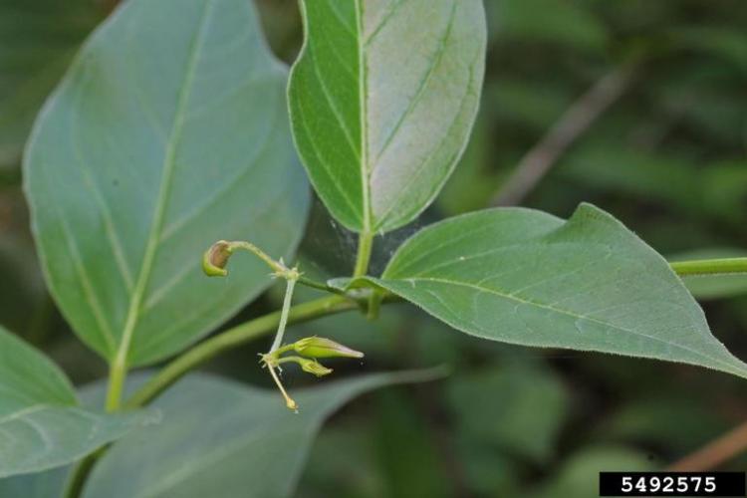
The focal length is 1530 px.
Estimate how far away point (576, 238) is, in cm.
19.3
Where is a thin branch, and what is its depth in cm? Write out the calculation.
Location: (564, 135)
Edges: (497, 205), (629, 65)
Span in the image = sqrt((629 - 497)**2 + (205 - 65)**2) = 192 px
Real span ~ 5.9 cm
Distance from the camera = focal length * real span / span in the image = 1530 * 5.9 / 192 = 47.0 cm
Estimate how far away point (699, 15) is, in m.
0.518
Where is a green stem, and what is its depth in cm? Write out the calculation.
Location: (234, 342)
Edges: (126, 403), (352, 300)
Span in the image = sqrt((352 - 126)**2 + (403 - 300)**2) = 248 px
Real span ~ 3.5 cm
Distance from the camera = focal length * real span / span in the image = 1530 * 3.5 / 248 = 21.6 cm
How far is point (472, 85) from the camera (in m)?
0.210
